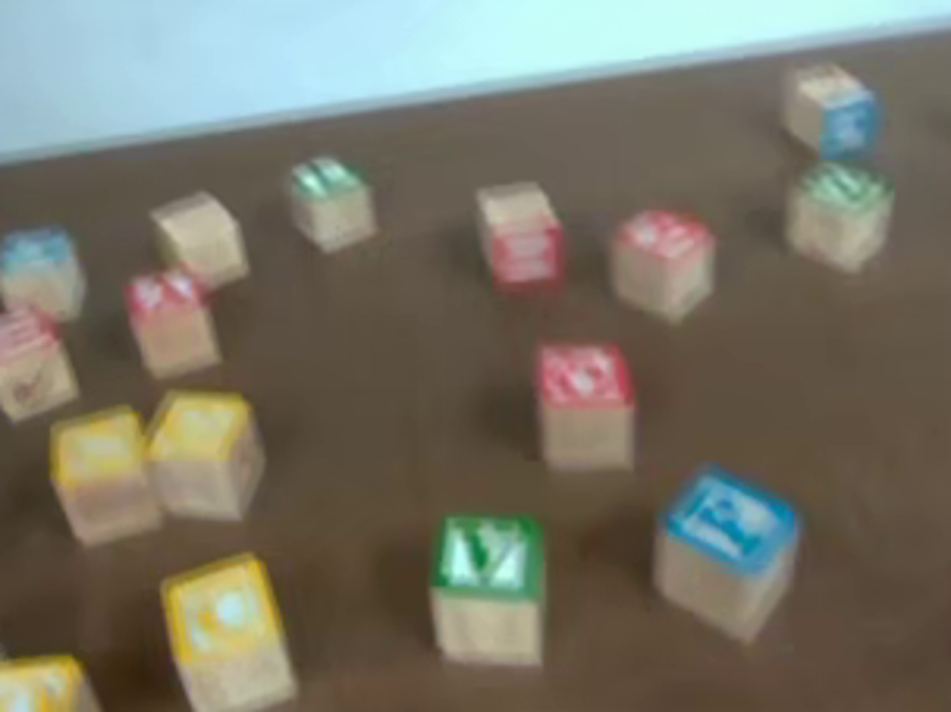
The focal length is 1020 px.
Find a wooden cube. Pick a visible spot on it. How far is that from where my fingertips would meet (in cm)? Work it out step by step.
Where the fingertips would meet: pixel (386, 585), depth ≈ 9.5 cm
Wooden cube: pixel (227, 644), depth ≈ 29.3 cm
Forward = object depth − fingertip depth = 29.3 − 9.5 = 19.8 cm
Right of the fingertips ≈ -4.8 cm
Down from the fingertips ≈ 8.7 cm
Straight-line distance = √(forward² + right² + down²) = √(19.8² + (-4.8)² + 8.7²) = 22.2 cm
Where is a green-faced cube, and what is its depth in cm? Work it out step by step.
Position in the image: (488, 550)
Edge pixels: (489, 519), (489, 663)
Size in the image = 663 − 519 = 144 px
Physical size ≈ 4.3 cm
Distance = focal length × physical size / size in the image = 1020 × 4.3 / 144 = 30.5 cm
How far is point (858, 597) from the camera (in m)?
0.318
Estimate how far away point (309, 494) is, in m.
0.378
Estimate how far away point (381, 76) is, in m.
0.638
